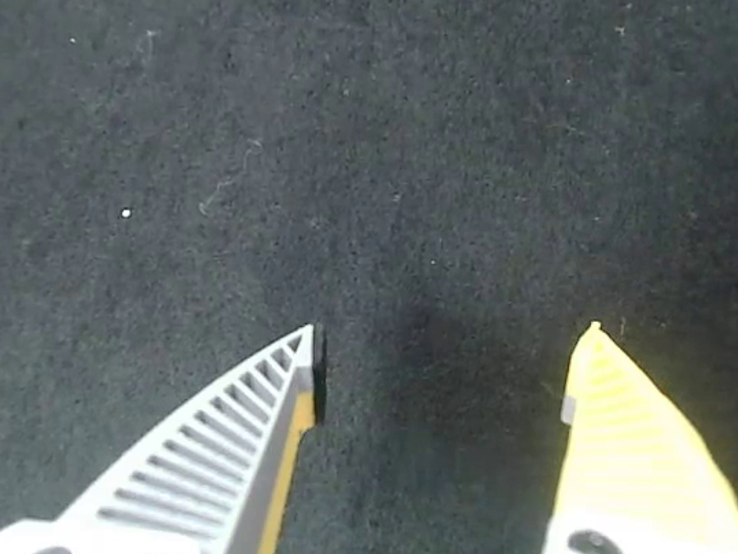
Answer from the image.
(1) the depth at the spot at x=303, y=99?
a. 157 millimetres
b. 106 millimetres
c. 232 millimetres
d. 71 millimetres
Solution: a. 157 millimetres
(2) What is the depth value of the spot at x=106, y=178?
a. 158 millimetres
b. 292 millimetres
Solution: a. 158 millimetres
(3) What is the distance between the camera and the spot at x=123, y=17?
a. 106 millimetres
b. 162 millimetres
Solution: b. 162 millimetres
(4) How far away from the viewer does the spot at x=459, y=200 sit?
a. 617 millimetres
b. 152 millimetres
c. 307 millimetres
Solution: b. 152 millimetres
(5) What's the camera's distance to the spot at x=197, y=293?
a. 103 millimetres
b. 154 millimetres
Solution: b. 154 millimetres
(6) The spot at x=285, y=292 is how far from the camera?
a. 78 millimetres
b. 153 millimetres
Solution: b. 153 millimetres
